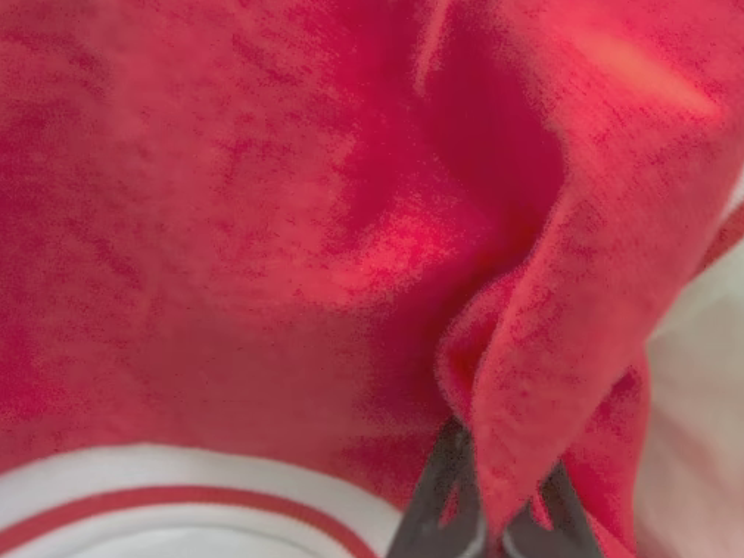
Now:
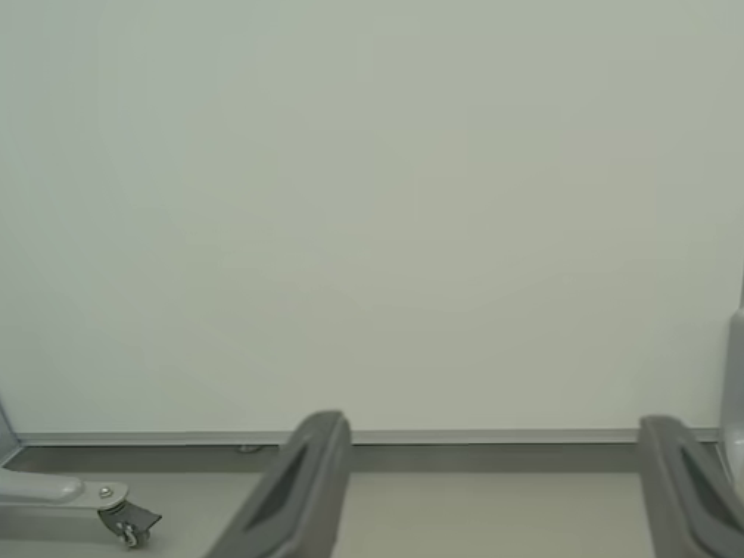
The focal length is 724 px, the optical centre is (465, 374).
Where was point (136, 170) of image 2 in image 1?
out of view
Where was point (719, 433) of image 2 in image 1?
out of view
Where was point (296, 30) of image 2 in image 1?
out of view
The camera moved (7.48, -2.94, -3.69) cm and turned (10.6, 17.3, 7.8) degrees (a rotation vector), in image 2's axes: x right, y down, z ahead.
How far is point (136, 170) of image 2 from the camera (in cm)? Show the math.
In image 1: out of view, so can't triangulate
Depth by eye ≈ 78.1 cm
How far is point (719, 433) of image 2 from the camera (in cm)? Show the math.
In image 1: out of view, so can't triangulate
Depth by eye ≈ 85.2 cm
